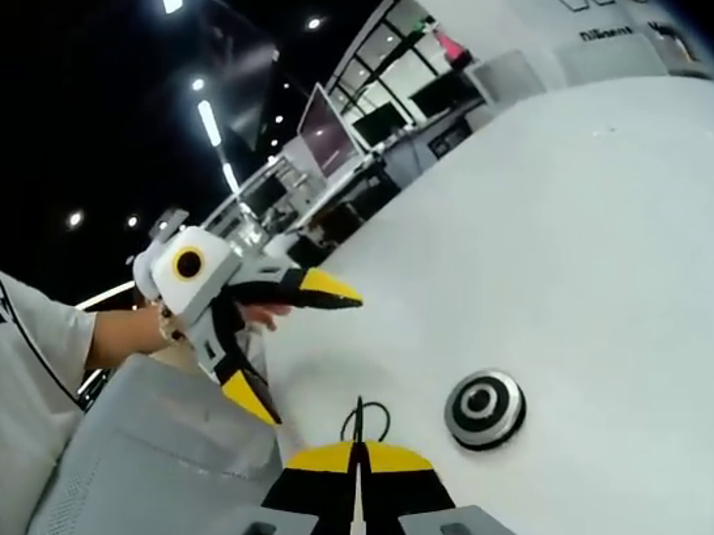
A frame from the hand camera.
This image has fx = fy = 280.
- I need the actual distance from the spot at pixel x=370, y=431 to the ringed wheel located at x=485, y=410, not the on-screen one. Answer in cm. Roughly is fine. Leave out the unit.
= 9
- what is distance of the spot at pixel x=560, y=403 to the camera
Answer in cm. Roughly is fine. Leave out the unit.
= 10
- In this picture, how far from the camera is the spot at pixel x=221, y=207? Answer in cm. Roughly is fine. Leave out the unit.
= 461
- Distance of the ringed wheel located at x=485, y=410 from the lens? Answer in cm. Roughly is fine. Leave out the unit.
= 11
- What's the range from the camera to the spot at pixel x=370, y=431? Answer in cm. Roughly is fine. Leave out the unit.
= 17
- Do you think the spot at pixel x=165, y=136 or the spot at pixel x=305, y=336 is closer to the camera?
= spot at pixel x=305, y=336
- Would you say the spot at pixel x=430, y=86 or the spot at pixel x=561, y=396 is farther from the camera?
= spot at pixel x=430, y=86
